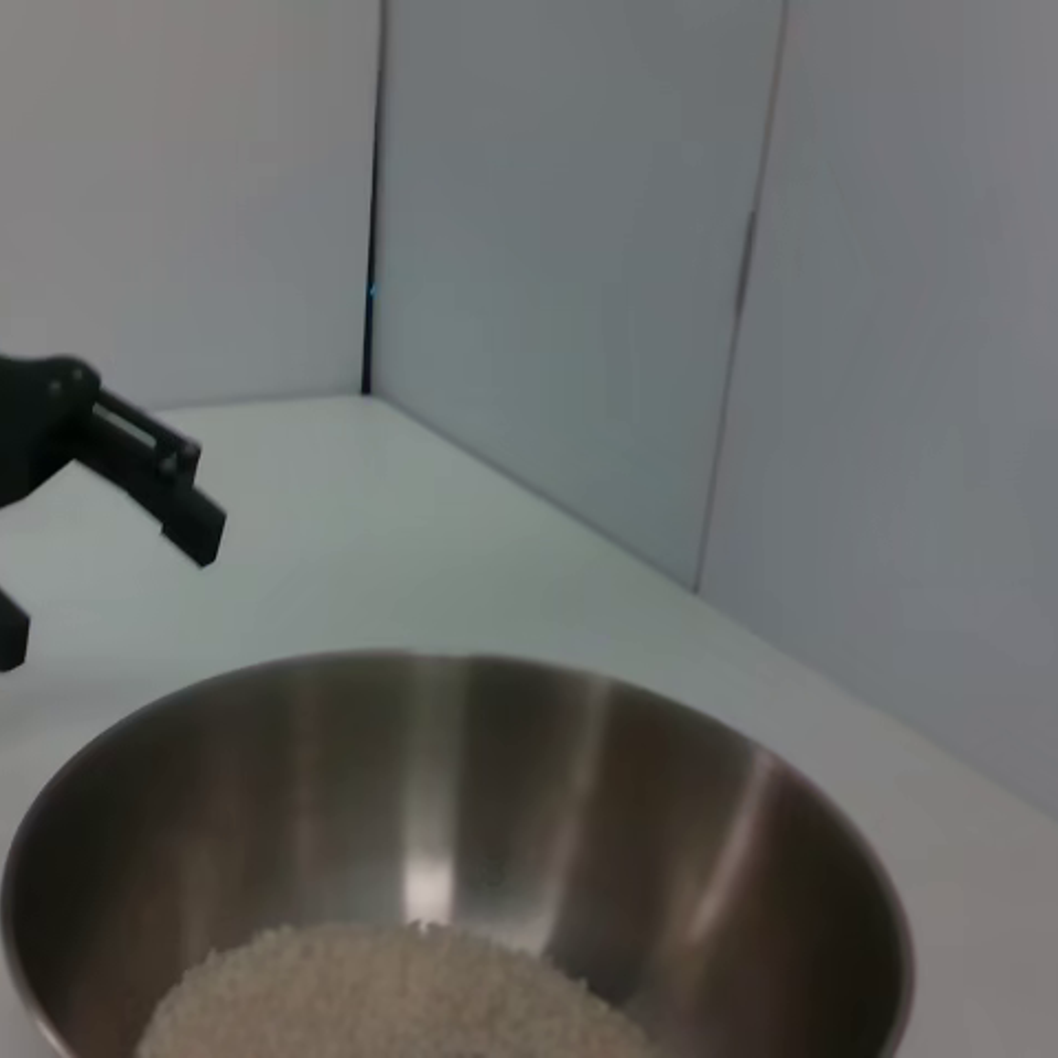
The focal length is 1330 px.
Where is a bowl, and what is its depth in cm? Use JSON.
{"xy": [688, 862], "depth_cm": 39.5}
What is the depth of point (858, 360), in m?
0.58
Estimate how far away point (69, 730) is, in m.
0.55
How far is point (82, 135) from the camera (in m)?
0.83
